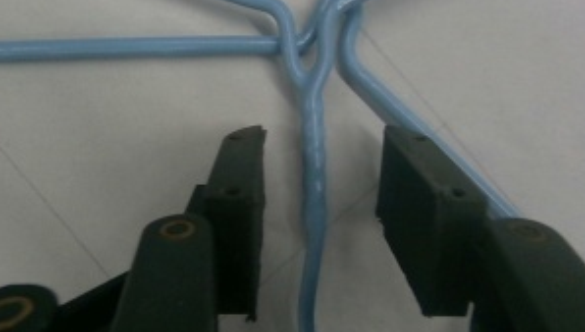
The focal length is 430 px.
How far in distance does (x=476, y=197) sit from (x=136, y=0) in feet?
0.31

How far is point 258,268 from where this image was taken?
3.22 inches

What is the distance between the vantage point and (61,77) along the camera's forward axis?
0.354 feet

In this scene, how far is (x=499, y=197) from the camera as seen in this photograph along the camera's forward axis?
116mm

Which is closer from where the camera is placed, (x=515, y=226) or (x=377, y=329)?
(x=515, y=226)

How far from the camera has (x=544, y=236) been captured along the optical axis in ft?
0.23

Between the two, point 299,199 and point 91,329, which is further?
point 299,199

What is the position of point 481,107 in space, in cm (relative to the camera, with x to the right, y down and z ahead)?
(5.1, -1.6, 11.6)

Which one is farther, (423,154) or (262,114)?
(262,114)

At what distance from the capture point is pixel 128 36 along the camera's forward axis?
10.9cm

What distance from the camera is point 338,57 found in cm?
11.3

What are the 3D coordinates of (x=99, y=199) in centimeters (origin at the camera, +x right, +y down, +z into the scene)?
(-5.0, 0.9, 10.9)

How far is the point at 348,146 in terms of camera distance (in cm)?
11.4

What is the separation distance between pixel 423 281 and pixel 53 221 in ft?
0.30

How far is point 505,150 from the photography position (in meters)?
0.12

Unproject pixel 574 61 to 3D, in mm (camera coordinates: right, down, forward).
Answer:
(78, -29, 117)

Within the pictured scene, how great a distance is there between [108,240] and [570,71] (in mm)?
132

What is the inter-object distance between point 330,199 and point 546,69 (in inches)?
2.74

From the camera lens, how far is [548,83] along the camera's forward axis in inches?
4.61

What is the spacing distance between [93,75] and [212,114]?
0.03 metres
